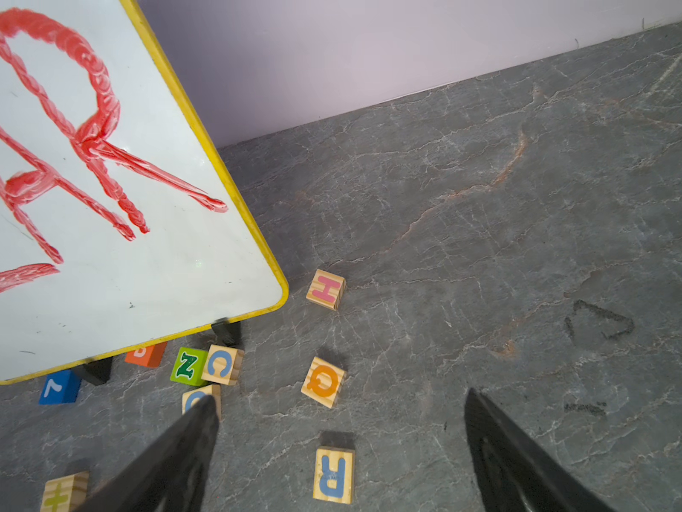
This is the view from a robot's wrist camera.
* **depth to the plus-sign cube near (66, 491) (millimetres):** 250
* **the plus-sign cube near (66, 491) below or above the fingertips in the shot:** below
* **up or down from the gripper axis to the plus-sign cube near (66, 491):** down
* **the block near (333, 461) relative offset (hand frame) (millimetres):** left: 6, down: 147 and forward: 67
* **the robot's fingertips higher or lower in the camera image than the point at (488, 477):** higher
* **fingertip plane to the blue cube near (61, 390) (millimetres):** 134
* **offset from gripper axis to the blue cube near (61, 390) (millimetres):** left: 283 and down: 159
